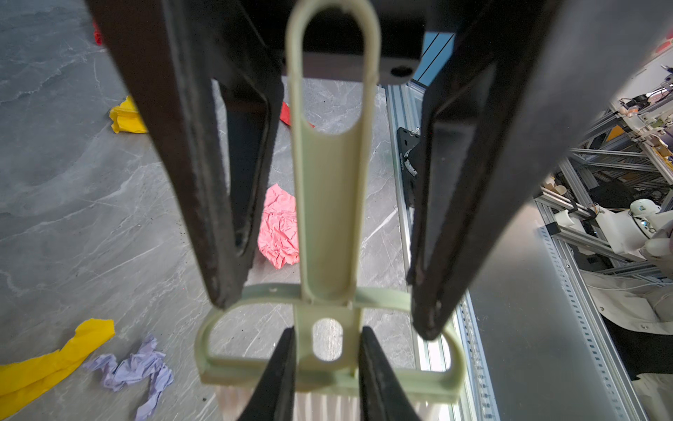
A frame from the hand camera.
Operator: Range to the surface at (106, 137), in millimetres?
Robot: 293 millimetres
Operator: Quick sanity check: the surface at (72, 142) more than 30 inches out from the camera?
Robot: no
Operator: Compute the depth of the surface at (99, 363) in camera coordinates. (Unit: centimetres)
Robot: 20 centimetres
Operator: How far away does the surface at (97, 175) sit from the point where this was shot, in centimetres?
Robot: 27 centimetres
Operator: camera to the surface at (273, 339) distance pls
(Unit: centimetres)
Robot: 27 centimetres
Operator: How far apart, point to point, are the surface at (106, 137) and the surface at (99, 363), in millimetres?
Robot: 239 millimetres
